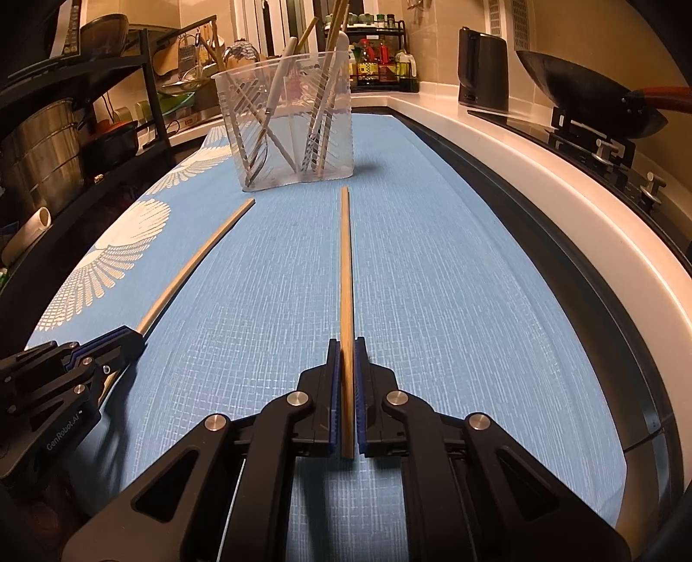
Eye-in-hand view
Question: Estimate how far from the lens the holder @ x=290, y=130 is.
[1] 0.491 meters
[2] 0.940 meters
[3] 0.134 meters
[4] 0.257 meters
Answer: [4]

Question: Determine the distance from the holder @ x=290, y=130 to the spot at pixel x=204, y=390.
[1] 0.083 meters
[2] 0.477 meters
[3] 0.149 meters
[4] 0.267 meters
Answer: [4]

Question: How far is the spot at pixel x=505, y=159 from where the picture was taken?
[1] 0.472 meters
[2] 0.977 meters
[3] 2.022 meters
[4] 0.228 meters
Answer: [4]

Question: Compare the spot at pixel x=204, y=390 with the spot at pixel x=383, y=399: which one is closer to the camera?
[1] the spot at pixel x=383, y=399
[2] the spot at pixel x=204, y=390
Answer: [1]

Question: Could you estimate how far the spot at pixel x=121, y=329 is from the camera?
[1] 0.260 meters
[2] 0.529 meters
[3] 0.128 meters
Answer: [3]

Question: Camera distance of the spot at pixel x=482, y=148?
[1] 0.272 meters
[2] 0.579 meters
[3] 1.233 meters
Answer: [1]

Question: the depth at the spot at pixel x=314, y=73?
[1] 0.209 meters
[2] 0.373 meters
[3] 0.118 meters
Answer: [1]

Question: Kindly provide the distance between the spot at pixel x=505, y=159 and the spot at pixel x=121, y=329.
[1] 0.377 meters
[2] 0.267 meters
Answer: [1]

